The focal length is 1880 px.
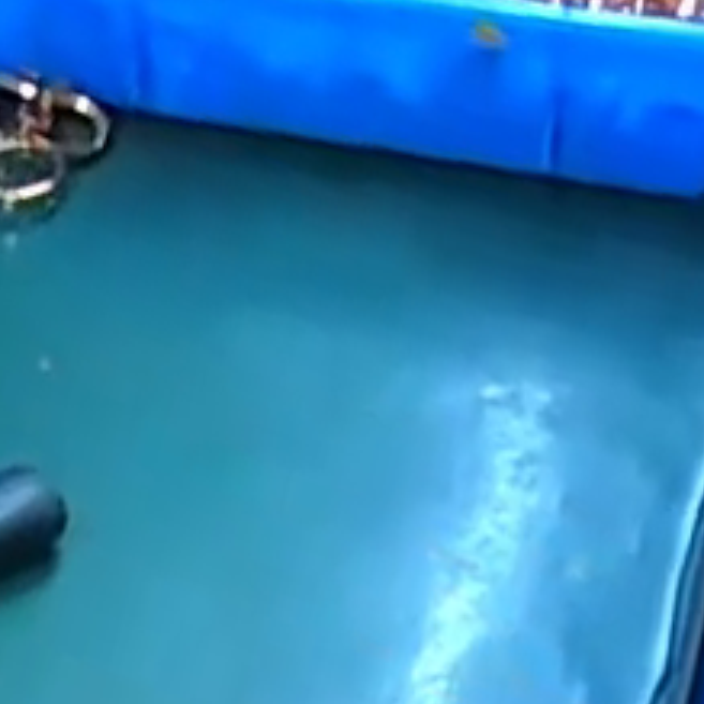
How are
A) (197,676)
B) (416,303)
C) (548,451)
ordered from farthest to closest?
(416,303)
(548,451)
(197,676)

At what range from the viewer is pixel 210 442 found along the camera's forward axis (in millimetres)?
466

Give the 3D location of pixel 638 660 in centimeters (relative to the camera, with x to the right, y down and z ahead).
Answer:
(6.3, 6.7, 42.6)

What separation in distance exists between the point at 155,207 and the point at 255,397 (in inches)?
3.04

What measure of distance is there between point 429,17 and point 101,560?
0.573ft

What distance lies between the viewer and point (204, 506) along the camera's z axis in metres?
0.45

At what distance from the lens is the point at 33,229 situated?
52.6 cm

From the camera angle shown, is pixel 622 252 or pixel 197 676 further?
pixel 622 252

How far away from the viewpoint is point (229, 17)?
0.53 meters

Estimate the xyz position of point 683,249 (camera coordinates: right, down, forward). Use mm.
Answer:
(94, -29, 537)

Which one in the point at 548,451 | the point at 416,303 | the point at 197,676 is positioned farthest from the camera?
the point at 416,303

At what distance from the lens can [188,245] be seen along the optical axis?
522 mm

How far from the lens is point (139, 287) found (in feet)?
1.67

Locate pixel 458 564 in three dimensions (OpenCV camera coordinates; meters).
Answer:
(0.024, 0.049, 0.444)

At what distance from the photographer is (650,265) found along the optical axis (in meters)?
0.53

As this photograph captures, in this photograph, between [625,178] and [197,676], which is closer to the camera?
[197,676]

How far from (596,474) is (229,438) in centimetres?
9.0

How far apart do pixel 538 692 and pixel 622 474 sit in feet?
0.23

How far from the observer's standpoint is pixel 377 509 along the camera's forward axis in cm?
45.4

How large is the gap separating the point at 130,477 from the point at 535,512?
98 millimetres

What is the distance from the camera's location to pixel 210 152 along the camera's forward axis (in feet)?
1.83

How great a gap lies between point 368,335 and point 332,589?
0.315 ft
